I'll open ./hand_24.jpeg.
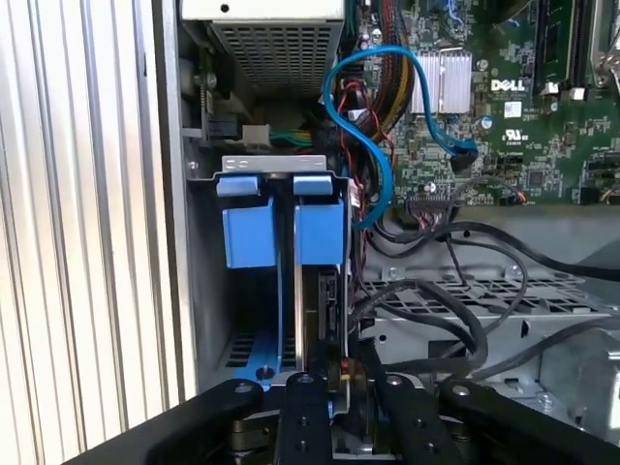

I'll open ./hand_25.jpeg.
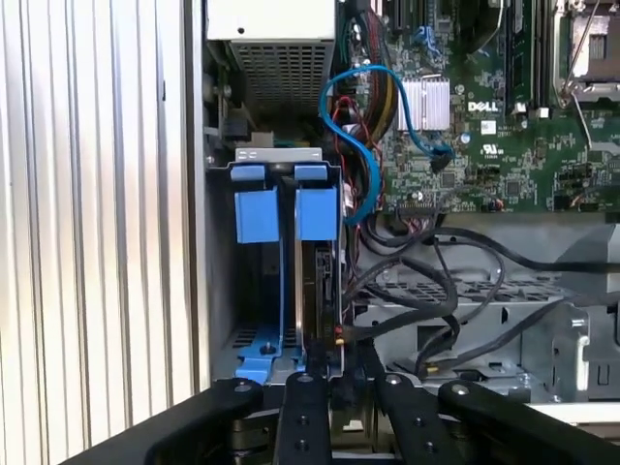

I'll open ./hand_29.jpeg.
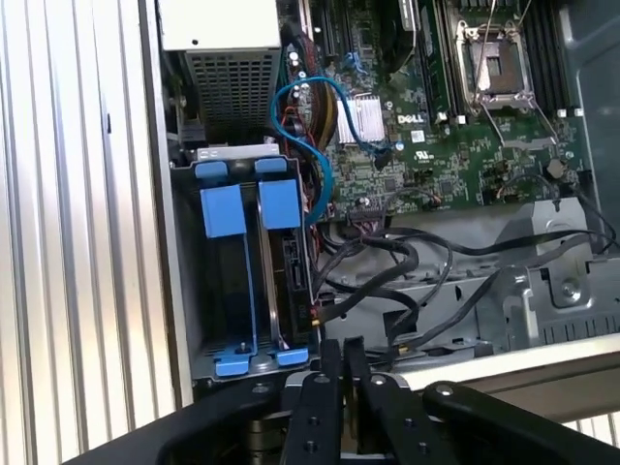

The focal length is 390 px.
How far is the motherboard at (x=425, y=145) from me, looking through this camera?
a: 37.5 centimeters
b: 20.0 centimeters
a
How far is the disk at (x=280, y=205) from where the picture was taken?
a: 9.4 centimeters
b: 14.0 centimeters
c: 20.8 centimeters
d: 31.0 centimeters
c
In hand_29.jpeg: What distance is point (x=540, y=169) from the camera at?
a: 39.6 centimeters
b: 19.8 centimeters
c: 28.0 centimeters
a
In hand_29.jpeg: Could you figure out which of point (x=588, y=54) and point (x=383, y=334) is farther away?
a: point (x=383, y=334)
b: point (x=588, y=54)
b
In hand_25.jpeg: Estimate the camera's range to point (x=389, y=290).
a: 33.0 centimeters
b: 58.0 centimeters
a
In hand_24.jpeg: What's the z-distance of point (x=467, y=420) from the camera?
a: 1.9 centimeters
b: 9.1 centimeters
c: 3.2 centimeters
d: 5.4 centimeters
b
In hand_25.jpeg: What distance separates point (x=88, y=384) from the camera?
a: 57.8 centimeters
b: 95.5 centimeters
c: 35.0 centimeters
c
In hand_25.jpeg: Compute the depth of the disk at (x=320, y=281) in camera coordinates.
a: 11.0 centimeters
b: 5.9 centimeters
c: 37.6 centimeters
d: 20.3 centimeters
d
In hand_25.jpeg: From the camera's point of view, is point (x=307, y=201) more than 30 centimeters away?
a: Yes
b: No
b
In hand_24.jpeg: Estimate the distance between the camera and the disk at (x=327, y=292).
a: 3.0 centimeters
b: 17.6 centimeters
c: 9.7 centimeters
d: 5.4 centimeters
b
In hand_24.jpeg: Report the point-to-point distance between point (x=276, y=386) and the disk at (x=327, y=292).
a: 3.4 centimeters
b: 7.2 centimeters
b
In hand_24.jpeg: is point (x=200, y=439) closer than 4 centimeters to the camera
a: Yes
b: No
b
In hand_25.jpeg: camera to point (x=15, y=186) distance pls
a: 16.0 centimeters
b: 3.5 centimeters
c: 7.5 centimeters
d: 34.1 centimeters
d
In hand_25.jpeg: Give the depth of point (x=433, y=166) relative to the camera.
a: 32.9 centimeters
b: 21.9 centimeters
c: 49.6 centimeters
a
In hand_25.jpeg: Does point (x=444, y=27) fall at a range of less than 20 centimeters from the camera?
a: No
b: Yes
a
